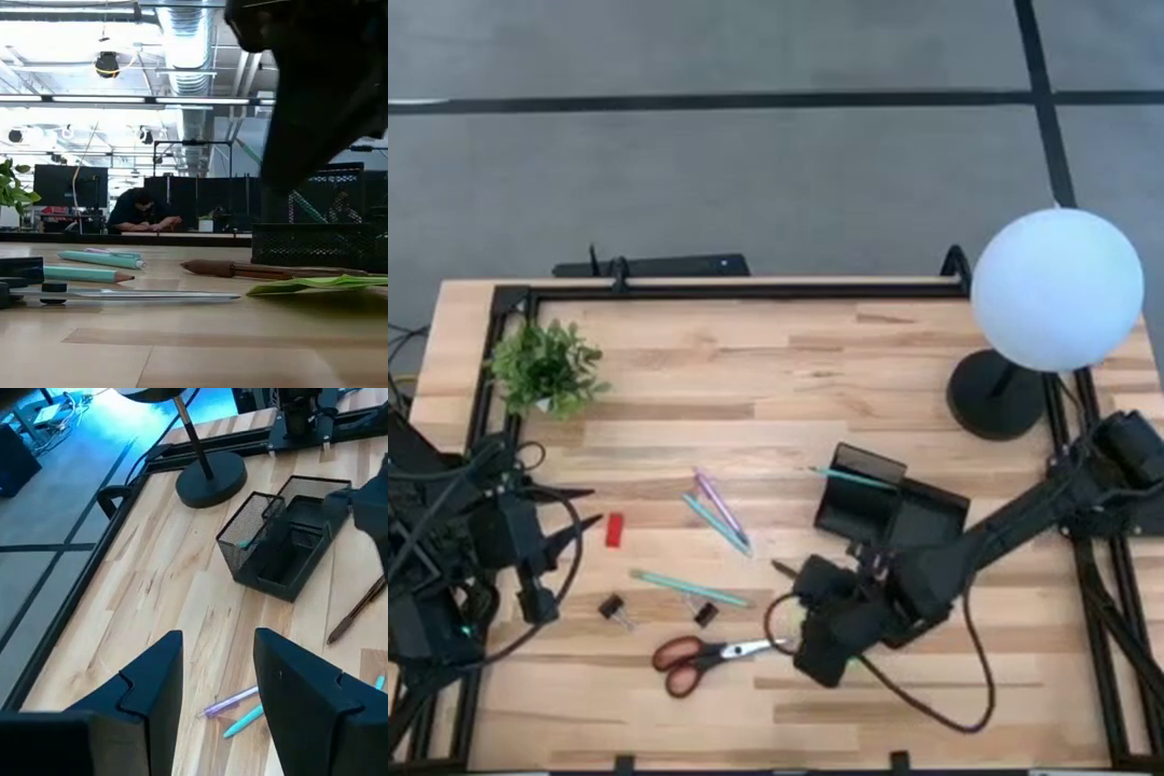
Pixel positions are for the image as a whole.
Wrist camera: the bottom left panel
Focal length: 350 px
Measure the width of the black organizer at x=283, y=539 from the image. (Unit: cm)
About 14.8 centimetres.
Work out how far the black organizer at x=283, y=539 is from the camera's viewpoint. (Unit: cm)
About 55.8 centimetres.
